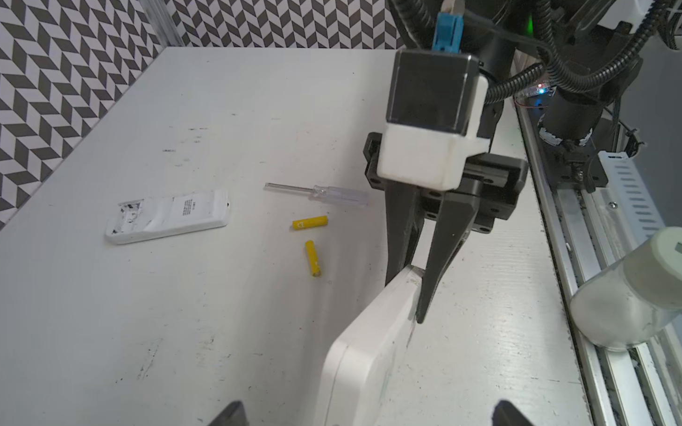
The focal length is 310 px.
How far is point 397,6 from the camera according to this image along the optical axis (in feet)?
0.420

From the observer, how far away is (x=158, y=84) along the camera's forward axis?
0.641 meters

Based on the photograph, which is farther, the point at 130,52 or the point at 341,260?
the point at 130,52

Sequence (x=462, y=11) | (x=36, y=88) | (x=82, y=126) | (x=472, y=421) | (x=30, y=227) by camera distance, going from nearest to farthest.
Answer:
(x=462, y=11), (x=472, y=421), (x=30, y=227), (x=36, y=88), (x=82, y=126)

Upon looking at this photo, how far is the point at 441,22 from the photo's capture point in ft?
0.421

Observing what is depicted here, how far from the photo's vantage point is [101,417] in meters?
0.293

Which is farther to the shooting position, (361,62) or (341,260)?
(361,62)

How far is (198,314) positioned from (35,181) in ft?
1.214

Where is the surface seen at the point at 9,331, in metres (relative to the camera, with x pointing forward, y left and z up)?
(0.358, 0.355, -0.120)

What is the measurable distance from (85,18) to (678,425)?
3.035 ft

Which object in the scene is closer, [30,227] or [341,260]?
[341,260]

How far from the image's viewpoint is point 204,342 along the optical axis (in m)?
0.323

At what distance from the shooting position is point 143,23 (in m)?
0.707

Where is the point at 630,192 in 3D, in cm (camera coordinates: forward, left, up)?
(37.4, -36.3, 2.5)

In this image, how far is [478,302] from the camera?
0.316 meters

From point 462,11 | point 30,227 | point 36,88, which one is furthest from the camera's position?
point 36,88

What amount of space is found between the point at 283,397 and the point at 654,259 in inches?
12.49

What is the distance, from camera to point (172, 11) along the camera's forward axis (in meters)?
0.748

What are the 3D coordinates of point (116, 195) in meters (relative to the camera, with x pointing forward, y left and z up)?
(0.469, 0.314, 0.019)

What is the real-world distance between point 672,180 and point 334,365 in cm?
51.3

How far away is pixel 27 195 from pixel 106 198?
0.131 m

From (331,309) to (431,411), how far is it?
0.422ft

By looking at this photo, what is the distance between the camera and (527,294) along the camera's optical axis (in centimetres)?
31.5
